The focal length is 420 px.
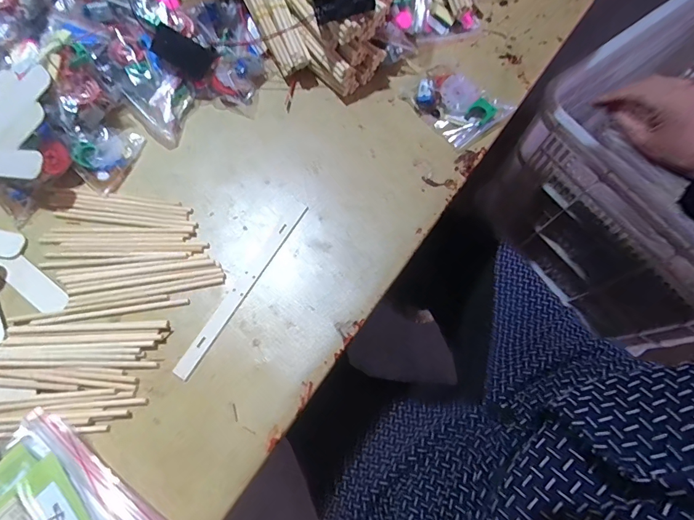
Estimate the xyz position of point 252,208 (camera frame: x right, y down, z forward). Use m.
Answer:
(-0.096, -0.052, 0.419)

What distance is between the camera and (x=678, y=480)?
0.697ft

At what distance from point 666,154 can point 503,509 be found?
0.382 m

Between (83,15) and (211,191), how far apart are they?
22.7 centimetres

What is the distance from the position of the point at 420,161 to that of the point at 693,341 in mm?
517

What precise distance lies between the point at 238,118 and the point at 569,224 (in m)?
0.537

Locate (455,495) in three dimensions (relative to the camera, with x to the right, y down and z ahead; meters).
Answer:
(0.102, 0.224, 0.409)

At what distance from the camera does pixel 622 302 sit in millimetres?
706

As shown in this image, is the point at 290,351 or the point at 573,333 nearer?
the point at 290,351

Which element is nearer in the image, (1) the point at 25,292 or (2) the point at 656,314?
(1) the point at 25,292

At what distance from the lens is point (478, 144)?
44.4 centimetres

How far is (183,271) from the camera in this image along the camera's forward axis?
0.397 meters

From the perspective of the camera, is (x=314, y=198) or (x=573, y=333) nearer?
(x=314, y=198)

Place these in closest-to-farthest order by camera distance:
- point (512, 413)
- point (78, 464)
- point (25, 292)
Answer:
point (78, 464), point (25, 292), point (512, 413)

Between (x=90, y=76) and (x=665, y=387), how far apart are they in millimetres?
557

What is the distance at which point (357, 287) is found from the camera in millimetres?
395

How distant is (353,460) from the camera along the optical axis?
50.7cm

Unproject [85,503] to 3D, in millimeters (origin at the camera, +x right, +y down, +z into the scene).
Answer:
(-196, 182, 304)

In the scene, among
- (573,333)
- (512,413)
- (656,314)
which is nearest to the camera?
(512,413)

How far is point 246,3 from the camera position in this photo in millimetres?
454

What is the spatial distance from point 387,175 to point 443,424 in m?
0.281

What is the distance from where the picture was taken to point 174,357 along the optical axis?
1.222ft

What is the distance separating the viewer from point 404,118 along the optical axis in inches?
18.13
